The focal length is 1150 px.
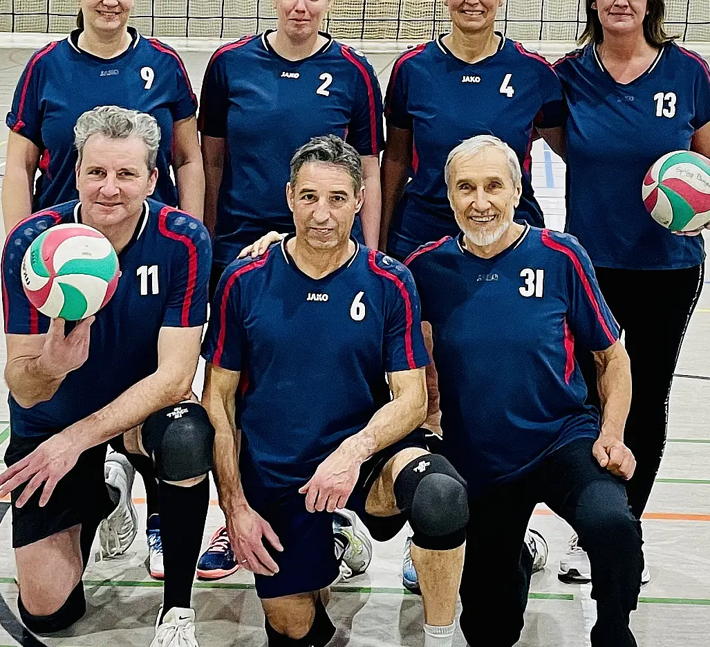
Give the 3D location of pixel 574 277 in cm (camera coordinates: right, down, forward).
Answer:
(52, -11, 274)

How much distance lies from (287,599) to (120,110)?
125 cm

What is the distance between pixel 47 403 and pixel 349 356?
77cm

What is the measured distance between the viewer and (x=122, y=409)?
8.99 feet

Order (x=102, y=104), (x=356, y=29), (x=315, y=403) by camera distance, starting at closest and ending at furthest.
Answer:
(x=315, y=403) → (x=102, y=104) → (x=356, y=29)

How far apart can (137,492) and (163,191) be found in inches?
42.2

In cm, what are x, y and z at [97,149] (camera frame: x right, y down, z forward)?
(-61, -41, 272)

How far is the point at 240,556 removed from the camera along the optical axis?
269cm

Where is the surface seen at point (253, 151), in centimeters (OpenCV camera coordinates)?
(-28, -48, 324)

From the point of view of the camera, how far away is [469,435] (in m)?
2.73

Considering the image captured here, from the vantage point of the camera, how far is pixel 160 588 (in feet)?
10.3

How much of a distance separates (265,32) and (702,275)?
147cm

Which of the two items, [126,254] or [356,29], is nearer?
[126,254]

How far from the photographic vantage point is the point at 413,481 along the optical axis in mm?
2541

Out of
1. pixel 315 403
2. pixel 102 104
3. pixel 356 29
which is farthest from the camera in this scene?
pixel 356 29

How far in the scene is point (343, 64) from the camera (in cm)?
328

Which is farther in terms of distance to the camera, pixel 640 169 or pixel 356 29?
pixel 356 29

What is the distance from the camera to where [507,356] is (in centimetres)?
270

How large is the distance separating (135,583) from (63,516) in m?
0.38

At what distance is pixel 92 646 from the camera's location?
2.83 meters

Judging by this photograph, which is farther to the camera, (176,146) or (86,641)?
(176,146)

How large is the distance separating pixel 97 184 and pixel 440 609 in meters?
1.27

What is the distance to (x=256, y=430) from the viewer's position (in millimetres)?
2746
